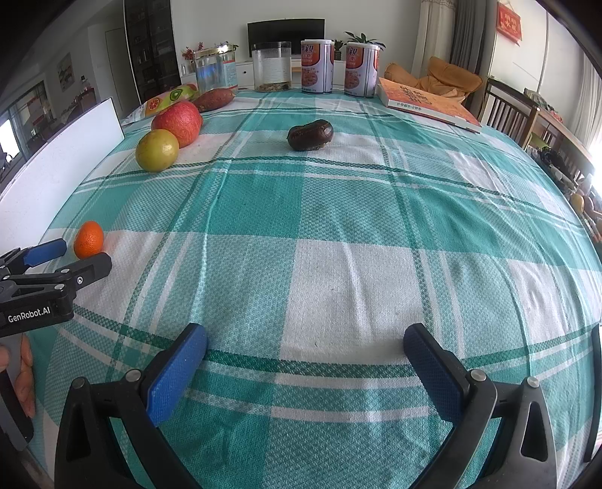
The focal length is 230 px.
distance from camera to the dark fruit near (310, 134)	8 inches
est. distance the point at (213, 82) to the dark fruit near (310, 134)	14 inches
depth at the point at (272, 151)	8 inches
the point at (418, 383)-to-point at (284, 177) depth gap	4 inches
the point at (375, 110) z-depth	12 inches
